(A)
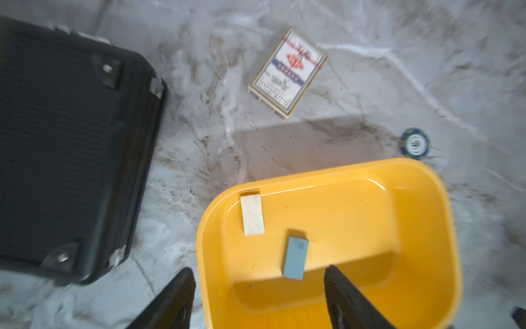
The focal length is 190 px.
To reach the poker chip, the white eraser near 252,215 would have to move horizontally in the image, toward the right.
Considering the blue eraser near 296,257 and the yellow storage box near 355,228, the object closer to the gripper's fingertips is the blue eraser.
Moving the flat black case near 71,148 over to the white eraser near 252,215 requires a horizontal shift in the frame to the right.
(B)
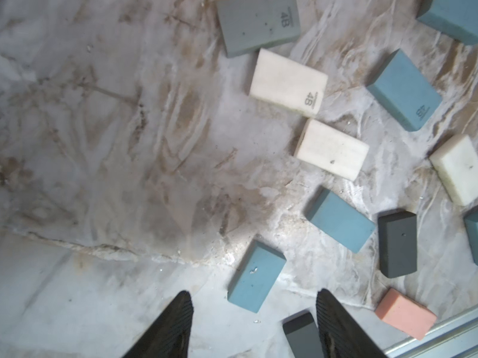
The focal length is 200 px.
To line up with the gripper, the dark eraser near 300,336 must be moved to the left in this image.
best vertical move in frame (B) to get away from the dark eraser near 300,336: up
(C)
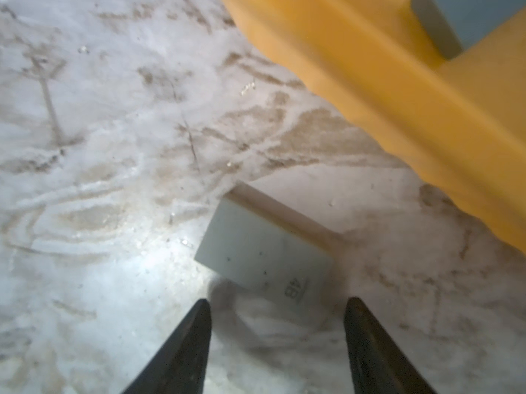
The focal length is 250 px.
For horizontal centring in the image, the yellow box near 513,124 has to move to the left.
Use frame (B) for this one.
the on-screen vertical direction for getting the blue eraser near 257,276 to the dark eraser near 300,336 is down
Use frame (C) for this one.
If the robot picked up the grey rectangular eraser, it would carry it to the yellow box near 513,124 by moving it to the right in the frame.
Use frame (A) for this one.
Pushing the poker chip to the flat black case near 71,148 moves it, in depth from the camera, closer
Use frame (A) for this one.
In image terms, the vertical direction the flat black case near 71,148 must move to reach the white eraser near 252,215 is down.
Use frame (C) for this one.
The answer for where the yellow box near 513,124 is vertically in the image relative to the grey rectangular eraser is up.
